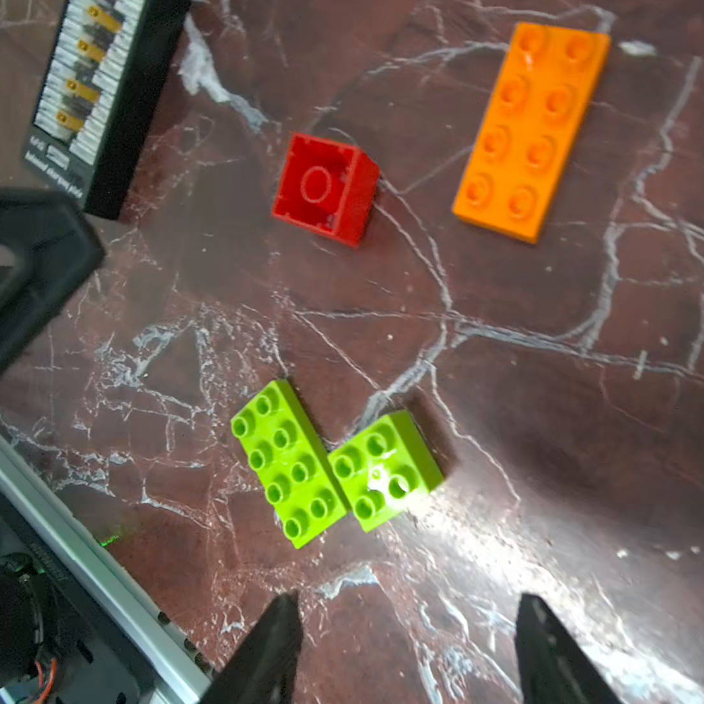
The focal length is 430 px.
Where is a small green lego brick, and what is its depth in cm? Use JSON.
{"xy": [386, 467], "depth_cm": 16.2}
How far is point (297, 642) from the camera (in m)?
0.096
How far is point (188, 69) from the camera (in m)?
0.222
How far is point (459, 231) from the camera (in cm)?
17.0
